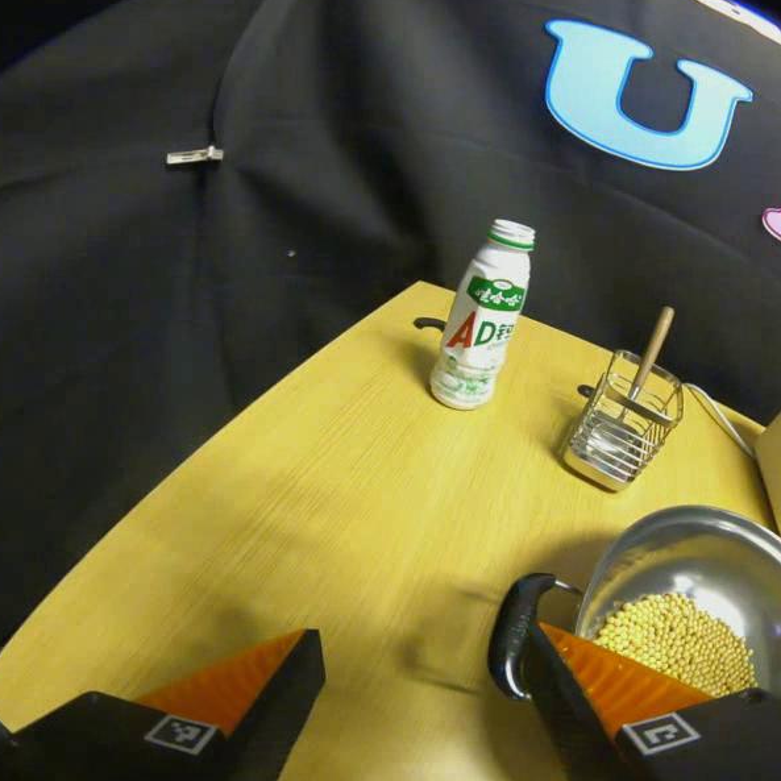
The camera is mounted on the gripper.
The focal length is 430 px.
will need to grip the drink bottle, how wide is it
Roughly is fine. Around 5 centimeters.
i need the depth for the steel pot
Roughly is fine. Around 28 centimeters.
